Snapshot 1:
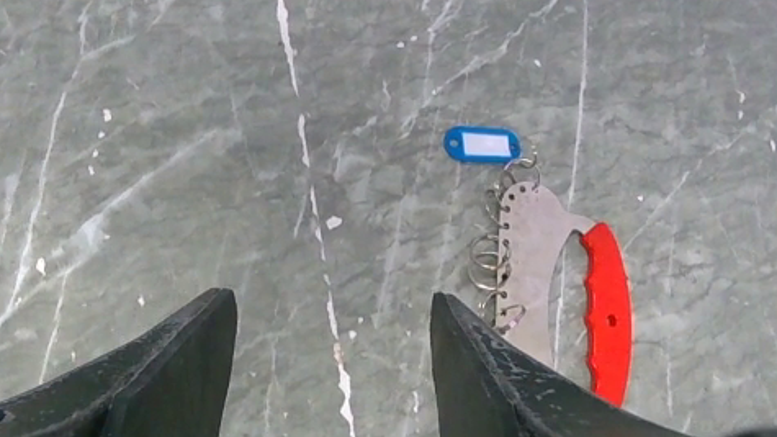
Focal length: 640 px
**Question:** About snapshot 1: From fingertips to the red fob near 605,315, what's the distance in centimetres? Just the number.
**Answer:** 26.5

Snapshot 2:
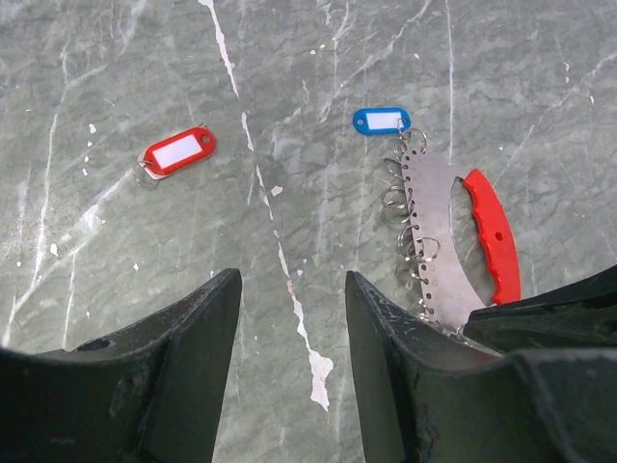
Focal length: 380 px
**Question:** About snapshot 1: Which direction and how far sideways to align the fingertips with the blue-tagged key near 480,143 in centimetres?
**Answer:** right: 6.8

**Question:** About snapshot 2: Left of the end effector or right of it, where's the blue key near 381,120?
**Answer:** right

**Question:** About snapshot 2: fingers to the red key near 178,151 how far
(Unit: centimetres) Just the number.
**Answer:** 15.5

